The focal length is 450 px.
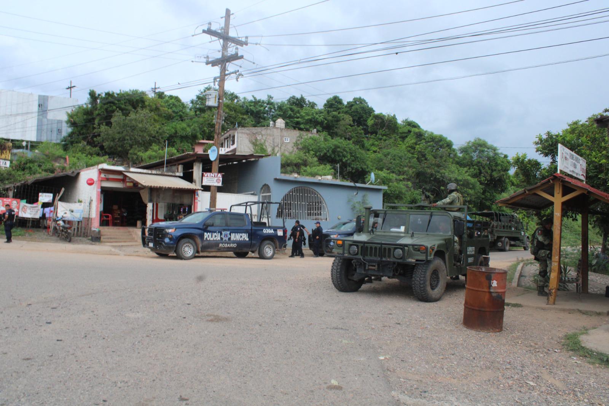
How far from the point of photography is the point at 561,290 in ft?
33.8

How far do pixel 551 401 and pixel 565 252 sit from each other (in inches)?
512

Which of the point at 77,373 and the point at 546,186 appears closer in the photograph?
the point at 77,373

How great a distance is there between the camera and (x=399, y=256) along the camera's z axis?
8312mm

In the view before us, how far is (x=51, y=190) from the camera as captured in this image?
81.8ft

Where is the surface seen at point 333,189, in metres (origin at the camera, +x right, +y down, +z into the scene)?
(1.64, -0.78, 25.34)

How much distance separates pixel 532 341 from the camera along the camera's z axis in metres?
6.12

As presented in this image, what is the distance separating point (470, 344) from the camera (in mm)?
5895

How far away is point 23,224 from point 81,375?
885 inches

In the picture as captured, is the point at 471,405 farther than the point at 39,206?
No

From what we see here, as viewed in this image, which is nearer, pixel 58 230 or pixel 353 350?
pixel 353 350

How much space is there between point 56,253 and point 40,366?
40.1 feet

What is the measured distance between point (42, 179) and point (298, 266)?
1525cm

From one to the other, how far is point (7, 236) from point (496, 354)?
60.5 feet

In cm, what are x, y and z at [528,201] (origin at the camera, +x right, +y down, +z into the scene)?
(495, -3, 993)

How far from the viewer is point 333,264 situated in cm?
945

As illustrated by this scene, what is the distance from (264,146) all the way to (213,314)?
27.6m

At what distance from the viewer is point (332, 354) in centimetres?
518

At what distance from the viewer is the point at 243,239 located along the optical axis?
648 inches

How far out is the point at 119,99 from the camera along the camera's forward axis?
42.3m

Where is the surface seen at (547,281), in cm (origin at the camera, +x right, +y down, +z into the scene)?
(525, 169, 970)

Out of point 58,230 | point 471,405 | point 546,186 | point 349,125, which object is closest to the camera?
point 471,405

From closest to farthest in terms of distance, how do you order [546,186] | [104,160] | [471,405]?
[471,405]
[546,186]
[104,160]
